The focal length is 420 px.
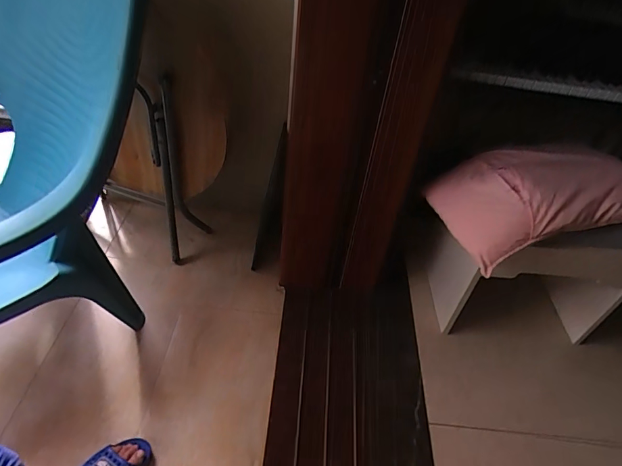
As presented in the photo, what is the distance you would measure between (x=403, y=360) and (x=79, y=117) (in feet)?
3.303

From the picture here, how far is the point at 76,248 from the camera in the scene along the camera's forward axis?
1.009 metres

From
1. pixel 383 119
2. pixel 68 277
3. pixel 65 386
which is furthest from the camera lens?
pixel 65 386

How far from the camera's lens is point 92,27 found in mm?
904

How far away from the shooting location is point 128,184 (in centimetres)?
146.2

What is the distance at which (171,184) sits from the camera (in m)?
1.431

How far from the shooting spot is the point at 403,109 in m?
0.847

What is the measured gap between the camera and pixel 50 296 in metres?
0.994

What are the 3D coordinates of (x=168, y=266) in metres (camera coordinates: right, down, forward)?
(-0.472, 0.111, 1.402)

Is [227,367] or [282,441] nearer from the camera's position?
[282,441]

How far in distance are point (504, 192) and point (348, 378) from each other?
1.986 ft

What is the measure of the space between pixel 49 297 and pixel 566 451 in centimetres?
131.1

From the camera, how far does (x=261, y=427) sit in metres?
1.045

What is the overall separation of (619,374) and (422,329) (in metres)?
0.571

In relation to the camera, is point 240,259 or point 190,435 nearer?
point 190,435

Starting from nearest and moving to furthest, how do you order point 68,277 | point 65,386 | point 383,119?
1. point 383,119
2. point 68,277
3. point 65,386

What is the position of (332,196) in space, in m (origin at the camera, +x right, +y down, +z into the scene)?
(0.065, -0.107, 1.254)

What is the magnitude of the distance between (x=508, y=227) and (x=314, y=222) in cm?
58.3

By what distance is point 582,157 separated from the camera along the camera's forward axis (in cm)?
107.8

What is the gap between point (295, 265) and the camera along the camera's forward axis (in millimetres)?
1413

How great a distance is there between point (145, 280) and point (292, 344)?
517 millimetres

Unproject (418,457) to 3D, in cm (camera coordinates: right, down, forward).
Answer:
(25.5, 53.6, 100.9)

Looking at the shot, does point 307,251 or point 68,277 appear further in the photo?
point 307,251
